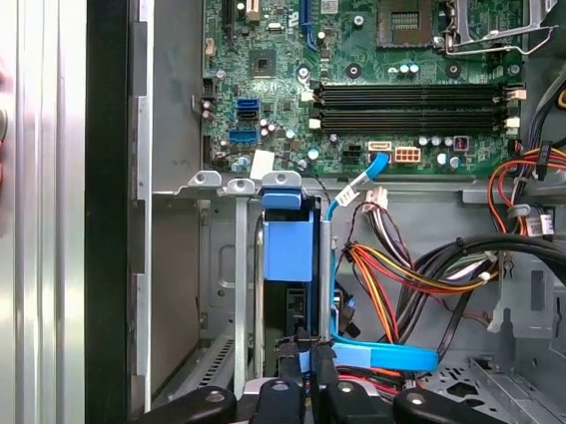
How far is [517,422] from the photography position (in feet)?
0.762

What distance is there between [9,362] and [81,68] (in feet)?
0.910

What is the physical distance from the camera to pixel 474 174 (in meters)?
0.304

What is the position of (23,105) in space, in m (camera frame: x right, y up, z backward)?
(-0.236, 0.097, -0.350)

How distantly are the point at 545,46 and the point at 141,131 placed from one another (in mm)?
291

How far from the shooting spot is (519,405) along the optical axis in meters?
0.235

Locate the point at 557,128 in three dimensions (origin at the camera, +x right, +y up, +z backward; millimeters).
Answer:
(212, 65, -306)

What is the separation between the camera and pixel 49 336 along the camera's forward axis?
0.352m

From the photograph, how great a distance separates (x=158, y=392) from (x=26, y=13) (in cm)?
34.9

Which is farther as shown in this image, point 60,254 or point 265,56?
point 60,254

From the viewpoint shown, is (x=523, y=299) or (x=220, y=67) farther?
(x=220, y=67)

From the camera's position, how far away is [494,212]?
29.0 cm

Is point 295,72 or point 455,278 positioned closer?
point 455,278

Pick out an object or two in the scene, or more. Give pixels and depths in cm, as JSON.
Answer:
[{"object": "disk", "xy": [290, 246], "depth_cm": 17.5}]

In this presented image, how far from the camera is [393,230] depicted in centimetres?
31.7

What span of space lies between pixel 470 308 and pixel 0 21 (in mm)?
478

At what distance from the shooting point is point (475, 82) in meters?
0.302

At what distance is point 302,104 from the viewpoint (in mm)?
313
